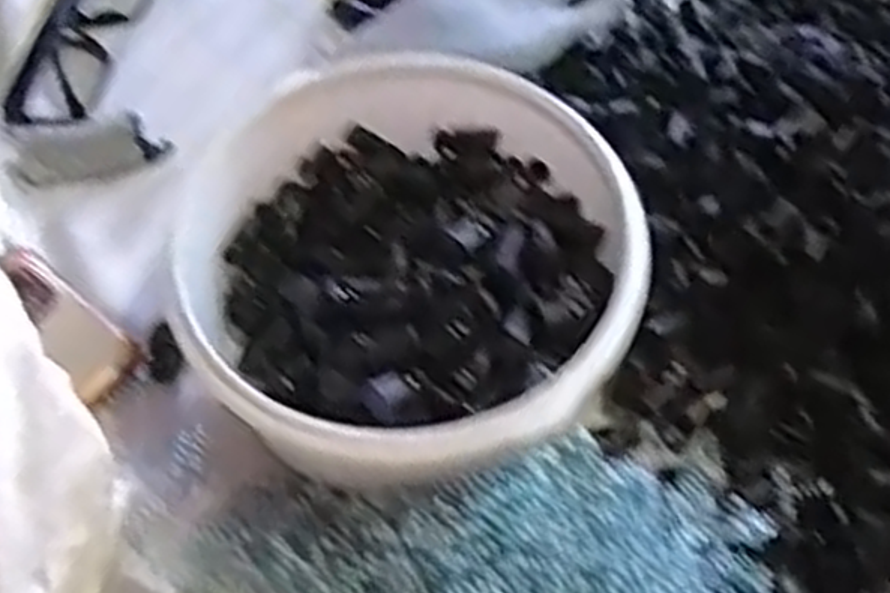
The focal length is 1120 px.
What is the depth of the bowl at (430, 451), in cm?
41.7
